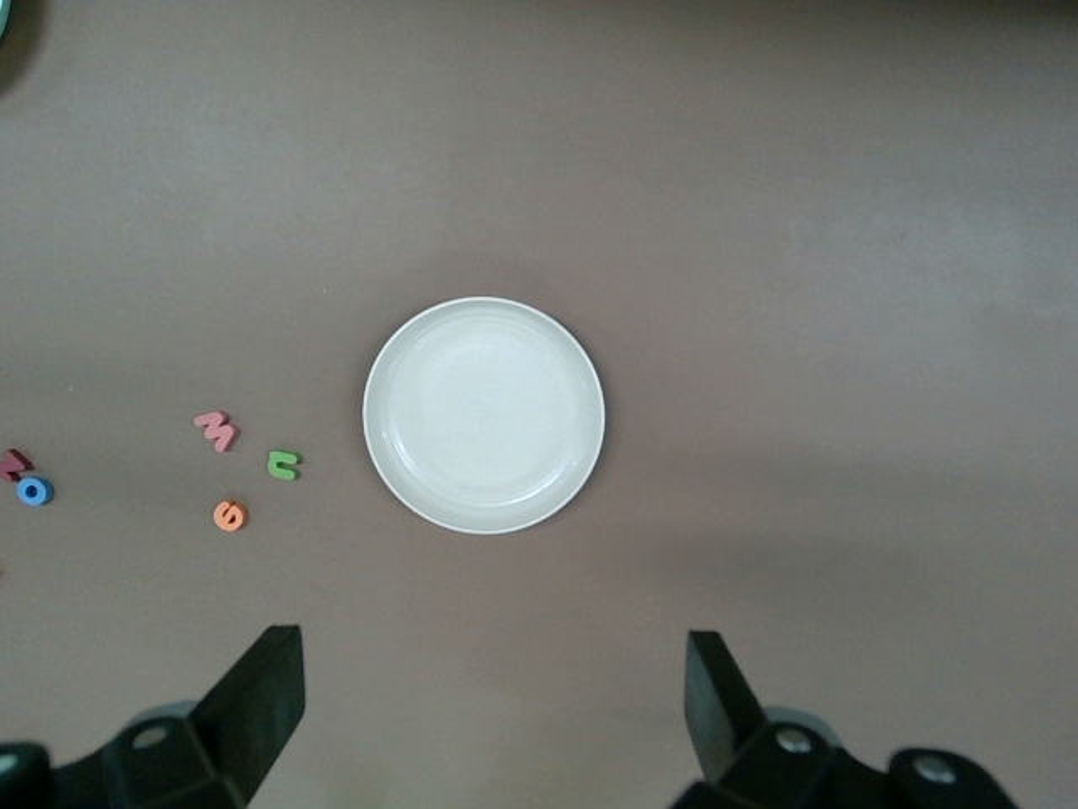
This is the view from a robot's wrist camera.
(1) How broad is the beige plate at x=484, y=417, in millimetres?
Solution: 200 millimetres
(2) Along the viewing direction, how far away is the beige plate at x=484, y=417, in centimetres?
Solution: 55.7 centimetres
